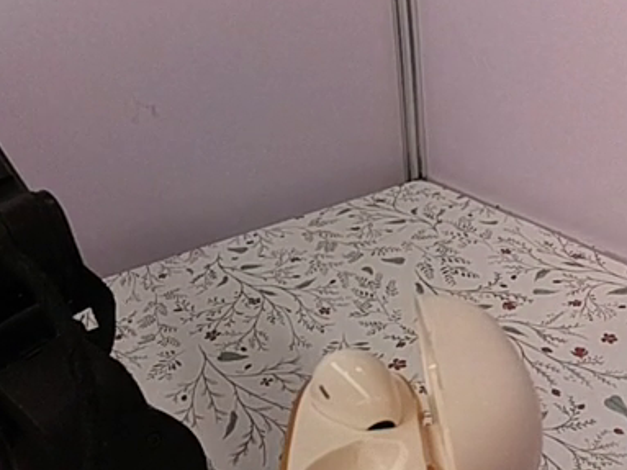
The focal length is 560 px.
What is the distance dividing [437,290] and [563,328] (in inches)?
6.08

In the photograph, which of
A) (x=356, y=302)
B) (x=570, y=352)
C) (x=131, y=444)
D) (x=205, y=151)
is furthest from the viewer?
(x=205, y=151)

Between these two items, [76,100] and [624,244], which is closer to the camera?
[624,244]

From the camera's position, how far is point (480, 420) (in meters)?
0.067

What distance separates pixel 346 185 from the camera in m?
0.974

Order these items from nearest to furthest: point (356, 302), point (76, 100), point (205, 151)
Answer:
point (356, 302) < point (76, 100) < point (205, 151)

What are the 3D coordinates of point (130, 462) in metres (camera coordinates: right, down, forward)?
(-0.059, 0.072, 0.162)

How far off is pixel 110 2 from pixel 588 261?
2.369 ft

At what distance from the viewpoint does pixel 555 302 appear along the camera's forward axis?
565 millimetres

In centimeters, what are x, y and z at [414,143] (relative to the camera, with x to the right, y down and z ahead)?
(18.3, -16.6, 98.8)

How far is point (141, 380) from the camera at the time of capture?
535 mm

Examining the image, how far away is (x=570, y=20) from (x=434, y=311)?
26.43 inches

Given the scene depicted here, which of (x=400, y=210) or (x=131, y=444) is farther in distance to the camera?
(x=400, y=210)

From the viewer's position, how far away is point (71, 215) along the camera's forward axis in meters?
0.769

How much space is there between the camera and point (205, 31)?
77.4cm

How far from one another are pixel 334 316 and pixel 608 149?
39.5cm

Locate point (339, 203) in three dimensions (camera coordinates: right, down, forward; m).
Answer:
(0.046, -0.055, 0.980)

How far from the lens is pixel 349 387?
0.089 meters

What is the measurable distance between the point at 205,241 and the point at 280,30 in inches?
13.92

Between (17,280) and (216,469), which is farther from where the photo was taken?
(216,469)

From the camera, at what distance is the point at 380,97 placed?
0.950 meters

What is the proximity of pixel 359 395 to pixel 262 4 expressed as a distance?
81.0cm

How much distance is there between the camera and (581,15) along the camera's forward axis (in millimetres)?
593
